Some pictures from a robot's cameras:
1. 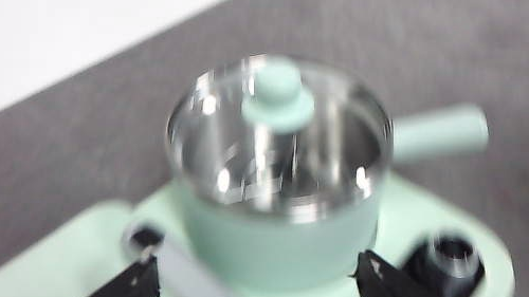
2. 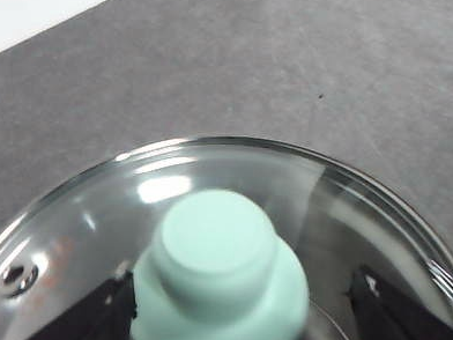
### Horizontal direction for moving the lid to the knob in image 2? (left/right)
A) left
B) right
B

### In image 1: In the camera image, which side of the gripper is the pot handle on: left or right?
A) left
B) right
B

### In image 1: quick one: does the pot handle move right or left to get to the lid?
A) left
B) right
A

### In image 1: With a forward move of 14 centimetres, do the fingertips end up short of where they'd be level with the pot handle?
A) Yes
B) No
A

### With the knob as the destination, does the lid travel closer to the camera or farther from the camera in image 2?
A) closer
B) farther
A

